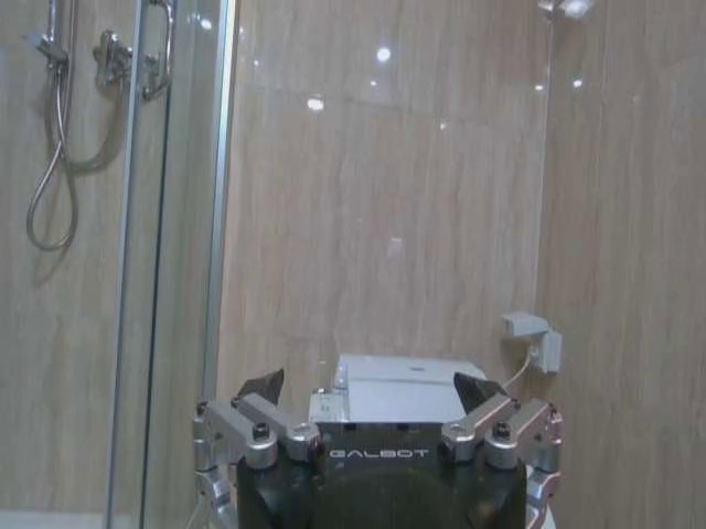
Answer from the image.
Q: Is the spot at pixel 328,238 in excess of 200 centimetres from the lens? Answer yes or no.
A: No.
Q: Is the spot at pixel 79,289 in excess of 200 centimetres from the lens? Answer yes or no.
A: No.
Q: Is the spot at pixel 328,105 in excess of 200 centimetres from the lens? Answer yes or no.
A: No.
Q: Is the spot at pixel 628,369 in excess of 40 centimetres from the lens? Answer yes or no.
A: Yes.
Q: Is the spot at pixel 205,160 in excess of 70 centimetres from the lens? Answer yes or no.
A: Yes.
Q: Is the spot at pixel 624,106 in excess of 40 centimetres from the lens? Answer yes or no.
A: Yes.
